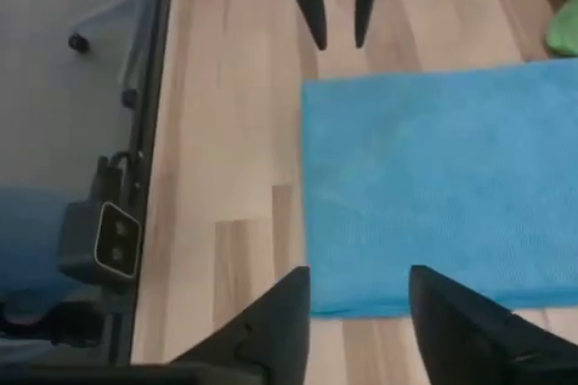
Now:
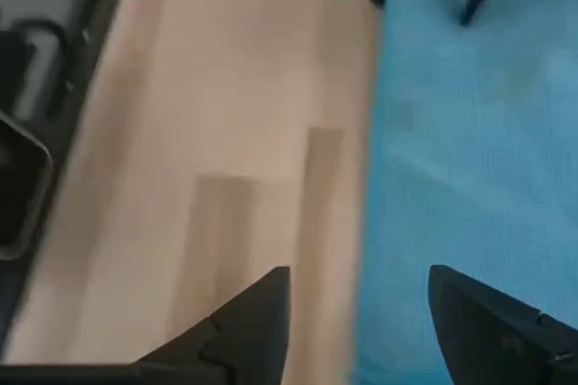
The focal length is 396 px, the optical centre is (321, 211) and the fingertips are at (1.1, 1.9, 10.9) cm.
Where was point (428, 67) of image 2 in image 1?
[331, 142]
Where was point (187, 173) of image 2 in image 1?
[209, 221]
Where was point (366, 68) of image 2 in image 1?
[297, 147]
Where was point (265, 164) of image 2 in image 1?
[250, 210]
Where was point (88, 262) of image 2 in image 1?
[166, 278]
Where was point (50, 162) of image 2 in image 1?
[140, 227]
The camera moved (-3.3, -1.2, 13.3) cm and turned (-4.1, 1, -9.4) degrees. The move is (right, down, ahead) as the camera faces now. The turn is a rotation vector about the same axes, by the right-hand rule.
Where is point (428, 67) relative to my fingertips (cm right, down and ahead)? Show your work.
Same point in image 1: (331, 142)
Lens distortion: small
With the camera's turn undone = (331, 142) rotated by (4.1, -1, 9.4) degrees = (338, 115)
Shift in x = 338 - 428 = -90 px
Pixels from centre = 338 - 321 = 17 px
Depth = (focal length * move right - pixels from centre * move ahead) / shift = (396 * (-3.3) - 17 * 13.3) / (-90) = (-1306.8 - 226.1) / (-90) = -1532.9 / (-90) = 17.0 cm
Right of the camera = (x - centre x) * depth / focal length = (428 - 321) * 17.0 / 396 = 4.6 cm
Down from the camera = (y - centre y) * depth / focal length = (67 - 211) * 17.0 / 396 = -6.2 cm
From the fingertips = (right, down, depth) - fingertips = (4.6, -6.2, 17.0) - (1.1, 1.9, 10.9) = (3.5, -8.1, 6.1) cm
Between the fingers? no
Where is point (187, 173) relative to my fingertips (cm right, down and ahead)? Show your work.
Same point in image 1: (209, 221)
Lens distortion: small
With the camera's turn undone = (209, 221) rotated by (4.1, -1, 9.4) degrees = (203, 174)
Shift in x = 203 - 187 = 16 px
Pixels from centre = 203 - 321 = -118 px
Depth = (focal length * move right - pixels from centre * move ahead) / shift = (396 * (-3.3) - (-118) * 13.3) / 16 = (-1306.8 - (-1569.4)) / 16 = 262.6 / 16 = 16.4 cm
Right of the camera = (x - centre x) * depth / focal length = (187 - 321) * 16.4 / 396 = -5.5 cm
Down from the camera = (y - centre y) * depth / focal length = (173 - 211) * 16.4 / 396 = -1.6 cm
From the fingertips = (right, down, depth) - fingertips = (-5.5, -1.6, 16.4) - (1.1, 1.9, 10.9) = (-6.6, -3.5, 5.5) cm
Between the fingers? no
